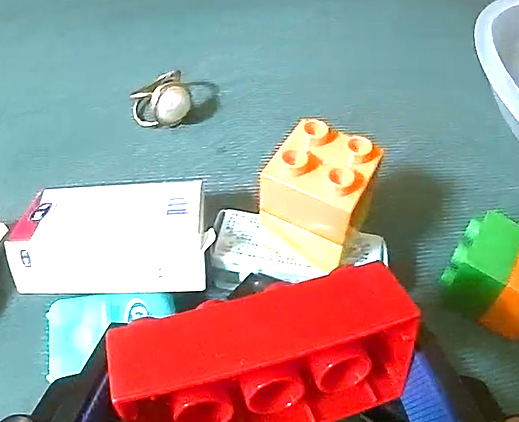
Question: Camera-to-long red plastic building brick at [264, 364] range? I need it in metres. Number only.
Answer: 0.088

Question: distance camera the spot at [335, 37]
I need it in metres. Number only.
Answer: 0.321

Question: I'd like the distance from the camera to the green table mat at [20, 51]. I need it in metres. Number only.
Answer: 0.317

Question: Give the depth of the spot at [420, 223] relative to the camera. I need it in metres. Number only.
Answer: 0.219

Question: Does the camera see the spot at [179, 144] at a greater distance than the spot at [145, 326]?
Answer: yes

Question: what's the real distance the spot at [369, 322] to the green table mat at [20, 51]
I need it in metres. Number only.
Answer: 0.332

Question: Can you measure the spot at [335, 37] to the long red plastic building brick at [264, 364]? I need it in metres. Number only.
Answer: 0.283

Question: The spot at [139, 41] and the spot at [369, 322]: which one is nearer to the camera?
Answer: spot at [369, 322]

